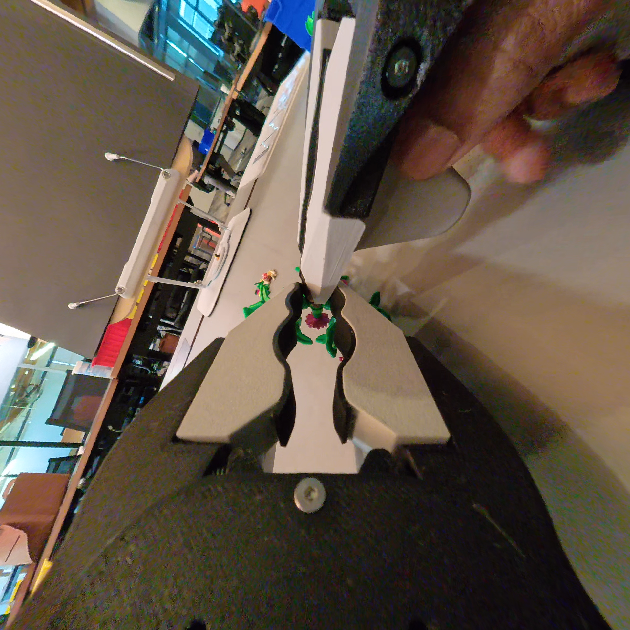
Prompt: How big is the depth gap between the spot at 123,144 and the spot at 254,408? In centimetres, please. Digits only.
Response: 31.9

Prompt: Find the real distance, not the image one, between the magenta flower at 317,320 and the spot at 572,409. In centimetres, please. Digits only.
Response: 10.6

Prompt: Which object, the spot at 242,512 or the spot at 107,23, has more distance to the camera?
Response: spot at 107,23

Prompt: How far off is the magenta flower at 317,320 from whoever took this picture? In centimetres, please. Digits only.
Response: 14.9

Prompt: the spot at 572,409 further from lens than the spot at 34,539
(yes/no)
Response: no

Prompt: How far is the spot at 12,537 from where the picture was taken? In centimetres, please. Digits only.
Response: 146.1

